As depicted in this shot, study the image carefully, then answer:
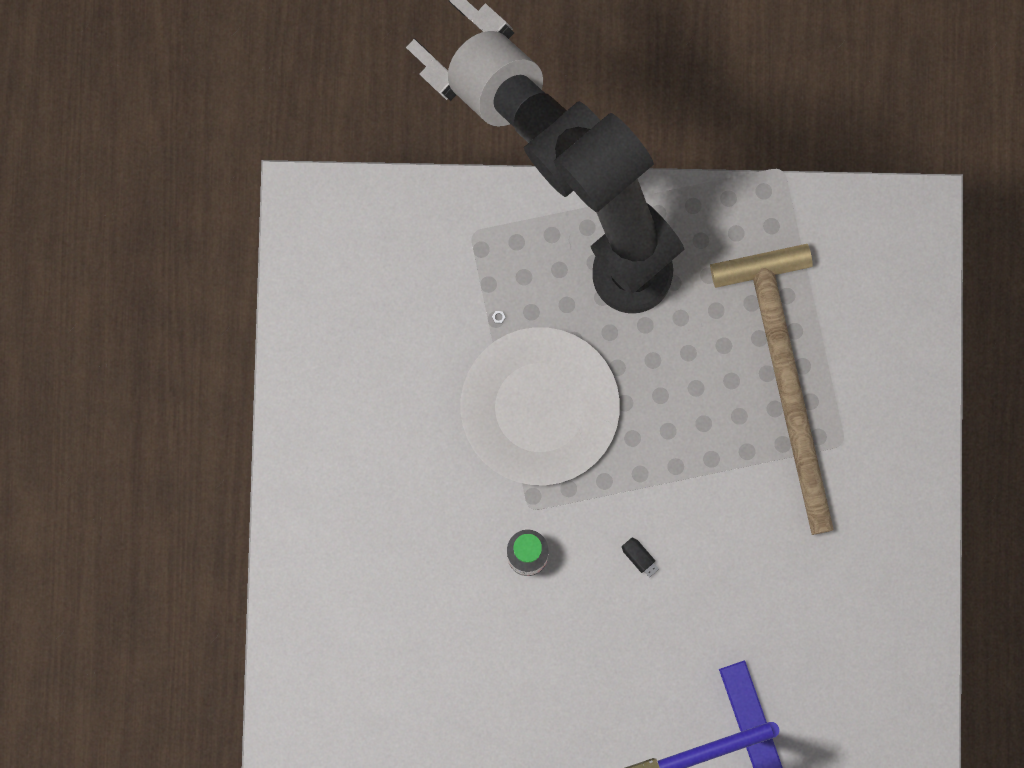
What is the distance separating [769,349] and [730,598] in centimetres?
27.7

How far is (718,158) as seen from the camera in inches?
171.11

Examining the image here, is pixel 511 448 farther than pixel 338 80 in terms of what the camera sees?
No

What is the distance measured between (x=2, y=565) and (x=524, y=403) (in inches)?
41.82

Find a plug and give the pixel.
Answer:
[639, 557]

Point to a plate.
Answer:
[540,406]

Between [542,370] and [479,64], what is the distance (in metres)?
0.38

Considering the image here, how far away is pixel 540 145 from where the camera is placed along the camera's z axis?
323.4 cm

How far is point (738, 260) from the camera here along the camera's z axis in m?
3.51

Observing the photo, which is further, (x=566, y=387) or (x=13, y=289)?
(x=13, y=289)

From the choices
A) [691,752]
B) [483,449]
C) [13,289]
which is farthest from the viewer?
[13,289]

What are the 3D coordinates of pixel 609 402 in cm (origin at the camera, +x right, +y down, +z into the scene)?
(10.7, 2.0, 350.0)

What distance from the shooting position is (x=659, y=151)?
434.8 cm

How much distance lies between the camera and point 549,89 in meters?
4.36

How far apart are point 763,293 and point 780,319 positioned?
3.4 centimetres

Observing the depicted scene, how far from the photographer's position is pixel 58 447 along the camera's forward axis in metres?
4.30

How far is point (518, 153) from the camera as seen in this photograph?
4.35 m

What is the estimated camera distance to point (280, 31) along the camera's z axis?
4.37 meters

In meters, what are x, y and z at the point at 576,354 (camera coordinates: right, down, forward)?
(0.071, -0.033, 3.509)
